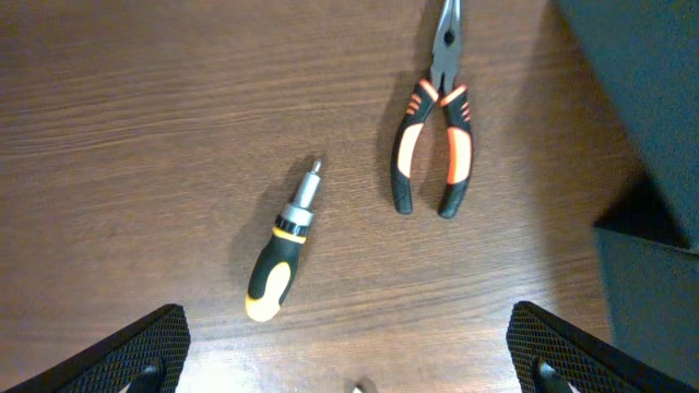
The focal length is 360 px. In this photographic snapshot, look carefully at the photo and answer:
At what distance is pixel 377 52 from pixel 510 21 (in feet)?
0.31

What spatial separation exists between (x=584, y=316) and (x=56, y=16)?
447mm

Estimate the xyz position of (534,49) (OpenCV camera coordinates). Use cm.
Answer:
(12.8, -10.2, 24.3)

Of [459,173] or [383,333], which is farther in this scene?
[383,333]

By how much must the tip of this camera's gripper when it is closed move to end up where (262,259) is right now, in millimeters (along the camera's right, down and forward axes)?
(-59, 9, 148)

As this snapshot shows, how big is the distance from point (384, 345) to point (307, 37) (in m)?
0.24

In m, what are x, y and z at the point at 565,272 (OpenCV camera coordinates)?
(0.160, 0.056, 0.261)

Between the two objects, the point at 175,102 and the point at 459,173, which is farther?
the point at 175,102

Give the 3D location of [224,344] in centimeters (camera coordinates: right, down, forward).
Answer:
(-9.9, 11.7, 27.9)

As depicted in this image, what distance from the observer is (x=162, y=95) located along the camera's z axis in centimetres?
25.8

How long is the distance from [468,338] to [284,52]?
0.828 ft

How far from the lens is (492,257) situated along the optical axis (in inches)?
10.31

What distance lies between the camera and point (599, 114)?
0.808 feet

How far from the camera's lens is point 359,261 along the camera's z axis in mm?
267

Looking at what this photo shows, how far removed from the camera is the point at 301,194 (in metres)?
0.24

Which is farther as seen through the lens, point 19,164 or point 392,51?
point 19,164

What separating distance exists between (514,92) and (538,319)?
8.15 inches

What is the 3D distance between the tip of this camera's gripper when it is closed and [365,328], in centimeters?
19.0

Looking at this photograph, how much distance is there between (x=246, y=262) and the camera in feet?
0.89

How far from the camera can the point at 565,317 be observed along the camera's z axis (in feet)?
0.87

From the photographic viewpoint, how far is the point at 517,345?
0.09m

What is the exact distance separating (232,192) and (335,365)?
156 millimetres

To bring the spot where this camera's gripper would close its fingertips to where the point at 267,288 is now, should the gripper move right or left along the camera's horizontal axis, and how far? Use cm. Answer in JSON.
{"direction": "left", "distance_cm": 5.5}

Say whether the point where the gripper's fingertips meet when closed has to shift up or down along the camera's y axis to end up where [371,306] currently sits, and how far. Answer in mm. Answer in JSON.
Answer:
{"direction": "down", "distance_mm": 49}

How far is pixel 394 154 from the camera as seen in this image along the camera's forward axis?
241mm
